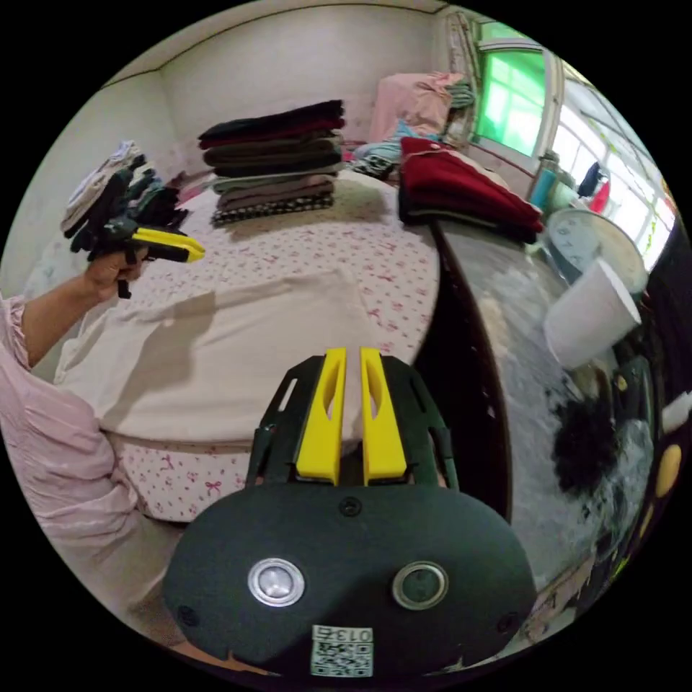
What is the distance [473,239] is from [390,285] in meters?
0.237

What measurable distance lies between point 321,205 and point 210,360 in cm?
48.4

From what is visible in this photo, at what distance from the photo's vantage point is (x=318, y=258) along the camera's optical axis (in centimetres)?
37.4

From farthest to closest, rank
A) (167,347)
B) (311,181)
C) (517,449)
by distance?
(311,181)
(167,347)
(517,449)

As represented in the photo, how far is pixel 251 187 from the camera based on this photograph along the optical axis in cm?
40.8

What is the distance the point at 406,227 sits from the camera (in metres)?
0.426

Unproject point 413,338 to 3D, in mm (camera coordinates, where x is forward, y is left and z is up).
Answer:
(287, -97, 20)

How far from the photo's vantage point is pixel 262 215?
479mm

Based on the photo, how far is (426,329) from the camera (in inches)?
11.79

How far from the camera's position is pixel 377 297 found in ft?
1.061

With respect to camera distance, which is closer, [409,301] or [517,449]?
[517,449]

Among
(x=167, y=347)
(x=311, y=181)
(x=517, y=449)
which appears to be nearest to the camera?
(x=517, y=449)

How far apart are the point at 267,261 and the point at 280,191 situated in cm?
25.3

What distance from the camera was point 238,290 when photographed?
34.4cm

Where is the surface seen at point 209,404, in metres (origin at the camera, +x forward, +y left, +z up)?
(0.248, 0.200, -0.077)

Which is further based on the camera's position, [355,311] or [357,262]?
[357,262]

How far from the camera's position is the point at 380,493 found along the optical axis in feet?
0.155

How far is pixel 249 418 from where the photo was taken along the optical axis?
240mm

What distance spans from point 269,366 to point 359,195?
1.906 feet

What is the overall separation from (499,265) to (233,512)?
48.4 cm

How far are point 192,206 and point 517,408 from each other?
1297 mm

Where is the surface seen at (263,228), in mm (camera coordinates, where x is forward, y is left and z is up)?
(449, 221, 325)

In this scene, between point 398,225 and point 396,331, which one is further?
point 398,225
